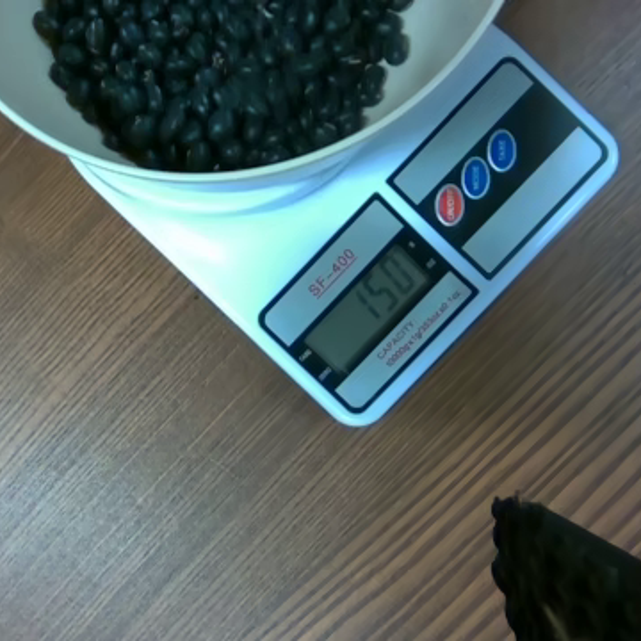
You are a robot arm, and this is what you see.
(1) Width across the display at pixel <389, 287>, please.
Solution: It's about 22 mm across.
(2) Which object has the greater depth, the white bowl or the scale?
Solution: The scale, by depth.
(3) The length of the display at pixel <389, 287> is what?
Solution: Around 51 mm, longest side.
